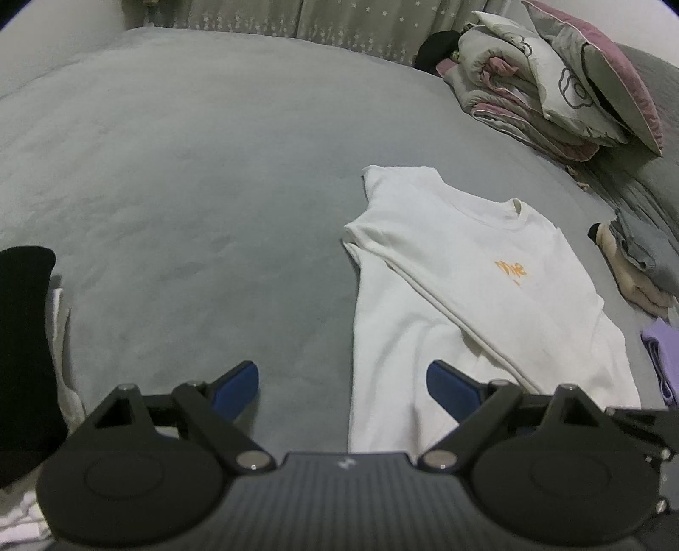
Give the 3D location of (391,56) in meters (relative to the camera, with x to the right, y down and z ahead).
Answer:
(0.313, -1.689, 1.776)

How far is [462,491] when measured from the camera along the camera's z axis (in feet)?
0.158

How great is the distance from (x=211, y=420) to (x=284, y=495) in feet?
0.122

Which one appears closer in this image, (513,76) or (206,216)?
(206,216)

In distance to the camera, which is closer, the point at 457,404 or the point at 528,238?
the point at 457,404

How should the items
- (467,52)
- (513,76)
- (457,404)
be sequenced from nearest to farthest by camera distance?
(457,404), (513,76), (467,52)

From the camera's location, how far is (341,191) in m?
0.305

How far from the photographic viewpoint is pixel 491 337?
8.67 inches

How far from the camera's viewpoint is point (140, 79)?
0.421 m

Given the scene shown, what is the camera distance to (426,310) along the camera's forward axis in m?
0.227

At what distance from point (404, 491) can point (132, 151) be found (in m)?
0.385

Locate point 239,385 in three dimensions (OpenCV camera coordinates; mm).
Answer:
(-46, 40, 129)

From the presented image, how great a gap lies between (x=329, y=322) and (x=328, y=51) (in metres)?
1.174

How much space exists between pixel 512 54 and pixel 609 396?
940 millimetres

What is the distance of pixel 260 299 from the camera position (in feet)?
0.665

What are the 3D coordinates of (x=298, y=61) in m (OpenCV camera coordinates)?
(-0.131, -0.634, 0.688)

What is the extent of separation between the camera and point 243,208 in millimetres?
253

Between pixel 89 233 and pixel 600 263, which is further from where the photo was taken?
pixel 600 263

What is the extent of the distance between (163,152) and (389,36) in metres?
2.206

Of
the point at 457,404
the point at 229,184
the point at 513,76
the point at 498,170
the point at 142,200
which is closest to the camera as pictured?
the point at 457,404

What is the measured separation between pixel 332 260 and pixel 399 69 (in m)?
1.139

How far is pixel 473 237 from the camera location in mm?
311

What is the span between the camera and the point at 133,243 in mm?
199
